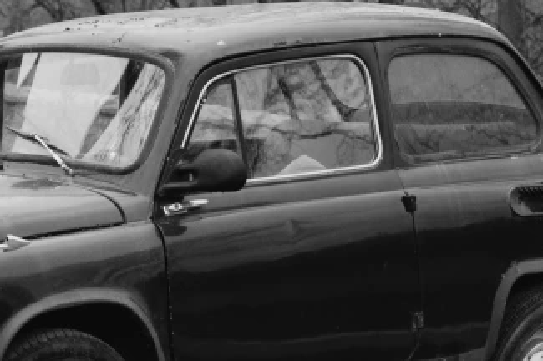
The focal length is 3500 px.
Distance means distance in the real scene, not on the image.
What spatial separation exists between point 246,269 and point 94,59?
3.76 feet

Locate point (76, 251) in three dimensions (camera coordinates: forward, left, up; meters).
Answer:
(11.13, 0.62, -0.23)

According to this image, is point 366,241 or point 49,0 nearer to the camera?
point 366,241

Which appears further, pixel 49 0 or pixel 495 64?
pixel 49 0

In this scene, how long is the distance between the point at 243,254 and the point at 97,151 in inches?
25.6

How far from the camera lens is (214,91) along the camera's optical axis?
12.1 m

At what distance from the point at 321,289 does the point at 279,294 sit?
0.24 meters

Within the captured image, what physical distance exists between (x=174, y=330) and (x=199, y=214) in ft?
1.47

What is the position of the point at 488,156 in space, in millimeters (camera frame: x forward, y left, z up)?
(13412, -830, 93)

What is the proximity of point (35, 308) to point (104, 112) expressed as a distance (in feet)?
5.19

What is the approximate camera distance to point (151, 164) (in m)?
11.8

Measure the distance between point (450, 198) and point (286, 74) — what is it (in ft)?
2.77

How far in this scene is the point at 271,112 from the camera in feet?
40.7

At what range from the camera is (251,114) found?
1229cm

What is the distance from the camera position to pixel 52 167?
1220cm

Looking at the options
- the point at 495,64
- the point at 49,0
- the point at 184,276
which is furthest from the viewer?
the point at 49,0

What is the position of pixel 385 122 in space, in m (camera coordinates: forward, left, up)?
(12.86, -0.42, 0.21)

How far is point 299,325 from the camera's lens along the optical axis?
1215 centimetres

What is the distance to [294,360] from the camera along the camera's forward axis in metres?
12.1

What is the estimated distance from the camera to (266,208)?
39.7 feet

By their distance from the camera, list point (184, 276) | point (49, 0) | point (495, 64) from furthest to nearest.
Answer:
point (49, 0)
point (495, 64)
point (184, 276)

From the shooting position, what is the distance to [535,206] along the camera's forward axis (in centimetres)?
1338

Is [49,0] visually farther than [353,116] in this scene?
Yes
